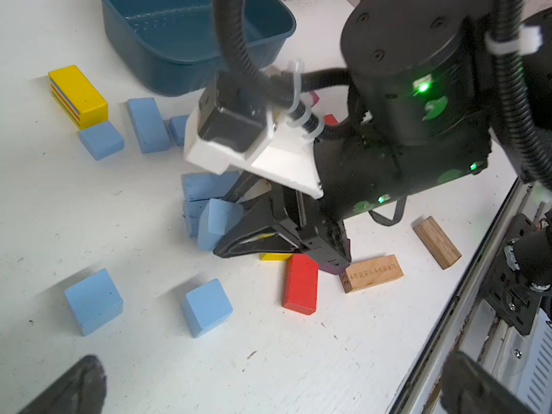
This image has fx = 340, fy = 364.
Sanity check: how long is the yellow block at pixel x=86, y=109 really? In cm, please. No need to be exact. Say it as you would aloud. six centimetres
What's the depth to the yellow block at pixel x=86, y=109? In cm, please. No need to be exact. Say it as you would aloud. thirty-three centimetres
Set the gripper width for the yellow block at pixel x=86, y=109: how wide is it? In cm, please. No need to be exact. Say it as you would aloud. three centimetres
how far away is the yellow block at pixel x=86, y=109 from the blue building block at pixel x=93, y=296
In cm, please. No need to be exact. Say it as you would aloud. seventeen centimetres
